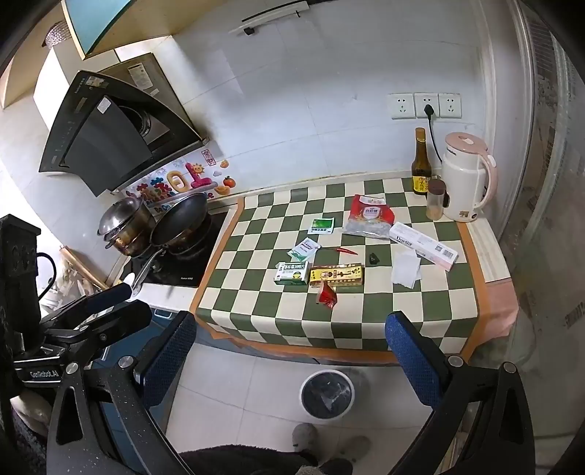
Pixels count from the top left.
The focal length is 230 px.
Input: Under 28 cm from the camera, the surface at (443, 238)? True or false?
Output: false
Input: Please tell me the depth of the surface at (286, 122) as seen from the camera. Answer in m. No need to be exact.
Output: That's 0.70 m.
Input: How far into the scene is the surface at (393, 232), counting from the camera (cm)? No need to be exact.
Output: Close to 60 cm.
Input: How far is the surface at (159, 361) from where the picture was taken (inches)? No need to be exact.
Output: About 3 in.
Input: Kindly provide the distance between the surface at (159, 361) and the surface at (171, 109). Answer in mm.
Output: It comes to 781 mm.
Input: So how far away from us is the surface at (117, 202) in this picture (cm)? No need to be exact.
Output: About 88 cm.
